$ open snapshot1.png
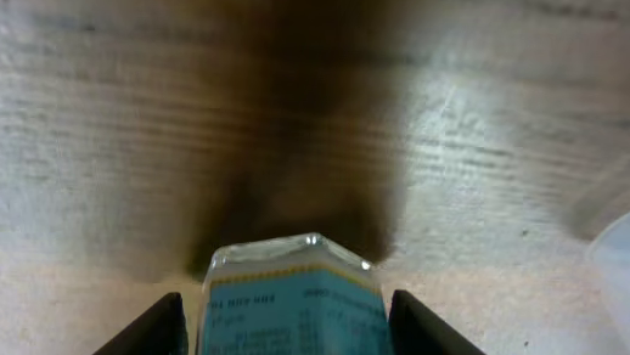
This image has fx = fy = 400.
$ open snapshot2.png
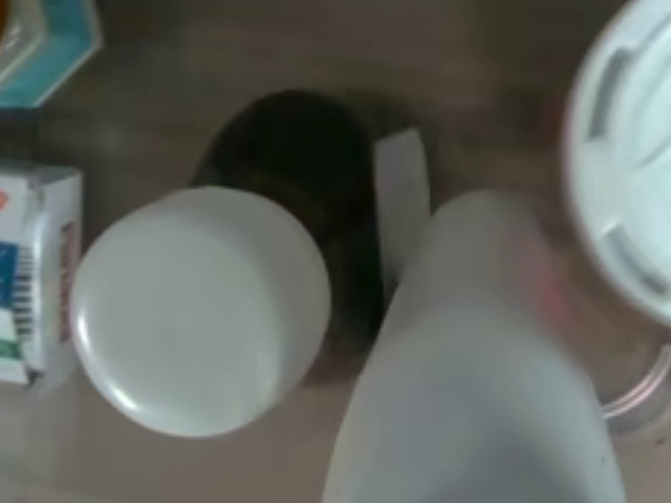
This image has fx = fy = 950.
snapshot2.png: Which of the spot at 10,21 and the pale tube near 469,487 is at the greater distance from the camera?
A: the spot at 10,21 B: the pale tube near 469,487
A: the spot at 10,21
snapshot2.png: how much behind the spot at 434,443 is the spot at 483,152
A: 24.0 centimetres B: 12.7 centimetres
B: 12.7 centimetres
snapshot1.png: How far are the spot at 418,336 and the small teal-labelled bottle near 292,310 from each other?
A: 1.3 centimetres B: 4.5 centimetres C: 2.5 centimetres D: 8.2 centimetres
C: 2.5 centimetres
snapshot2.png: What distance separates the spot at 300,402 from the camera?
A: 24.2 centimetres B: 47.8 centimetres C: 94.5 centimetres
A: 24.2 centimetres
